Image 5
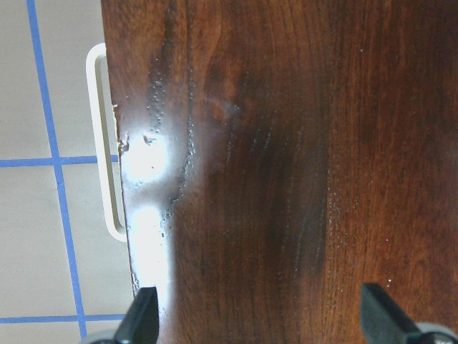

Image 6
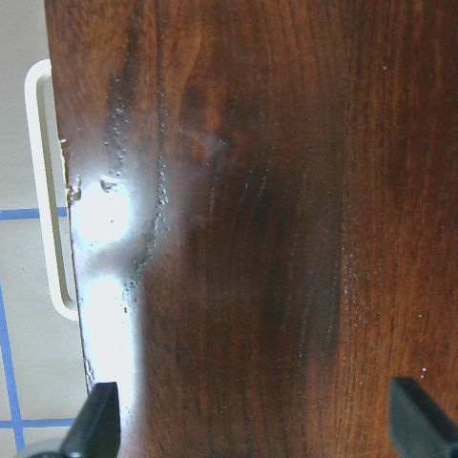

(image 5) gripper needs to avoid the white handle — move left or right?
right

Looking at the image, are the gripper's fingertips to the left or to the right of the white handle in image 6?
right

